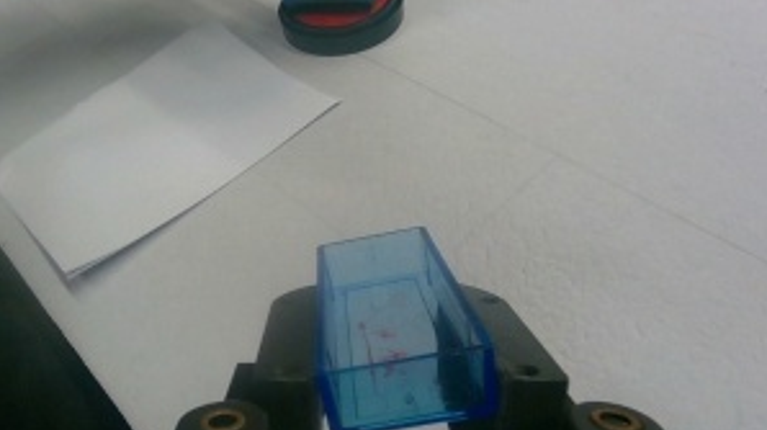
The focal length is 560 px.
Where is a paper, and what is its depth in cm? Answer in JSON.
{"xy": [150, 145], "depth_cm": 27.6}
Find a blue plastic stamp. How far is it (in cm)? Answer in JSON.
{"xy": [405, 372], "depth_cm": 7.8}
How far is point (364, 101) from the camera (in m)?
0.274
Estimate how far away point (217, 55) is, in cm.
31.0
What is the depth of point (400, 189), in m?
0.240
